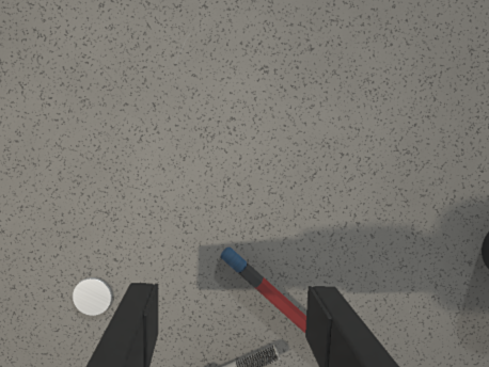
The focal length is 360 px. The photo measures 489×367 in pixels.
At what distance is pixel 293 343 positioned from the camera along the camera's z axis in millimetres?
197

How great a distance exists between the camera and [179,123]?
17.7 centimetres

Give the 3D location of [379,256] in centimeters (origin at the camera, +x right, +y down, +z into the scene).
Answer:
(6.8, 3.7, 19.4)

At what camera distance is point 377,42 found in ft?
0.591

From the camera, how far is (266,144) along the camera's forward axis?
0.182 metres

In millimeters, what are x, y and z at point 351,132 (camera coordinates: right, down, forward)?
(51, -25, 185)

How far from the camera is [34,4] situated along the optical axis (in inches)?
6.43

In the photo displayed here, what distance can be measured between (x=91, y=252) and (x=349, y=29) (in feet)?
0.553

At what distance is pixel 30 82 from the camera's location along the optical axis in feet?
0.550

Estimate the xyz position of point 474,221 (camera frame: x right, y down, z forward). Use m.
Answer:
(0.115, 0.019, 0.196)

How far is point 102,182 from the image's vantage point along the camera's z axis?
0.177 meters

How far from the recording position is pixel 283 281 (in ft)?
0.629

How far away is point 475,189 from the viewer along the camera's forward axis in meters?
0.194
